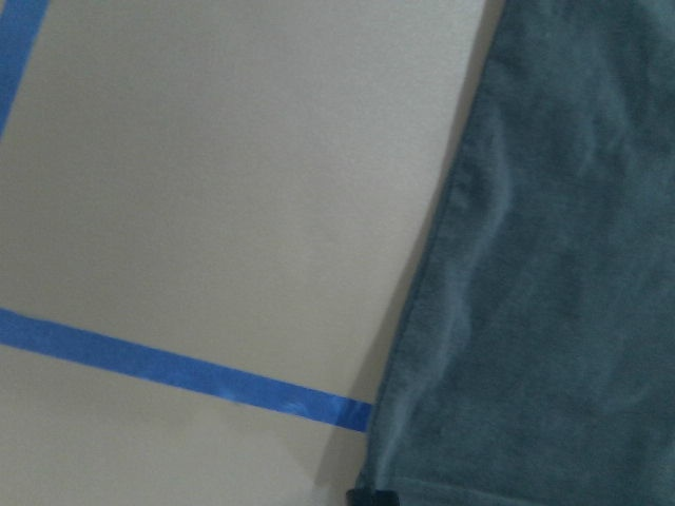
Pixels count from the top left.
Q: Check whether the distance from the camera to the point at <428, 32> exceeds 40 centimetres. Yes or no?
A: no
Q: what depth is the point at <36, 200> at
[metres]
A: 0.139 metres
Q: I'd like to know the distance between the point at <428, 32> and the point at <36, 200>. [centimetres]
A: 13.2 centimetres
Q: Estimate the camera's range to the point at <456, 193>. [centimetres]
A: 17.1 centimetres
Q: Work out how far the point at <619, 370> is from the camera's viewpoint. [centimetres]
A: 19.9 centimetres
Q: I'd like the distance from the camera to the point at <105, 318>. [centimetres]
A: 14.6 centimetres
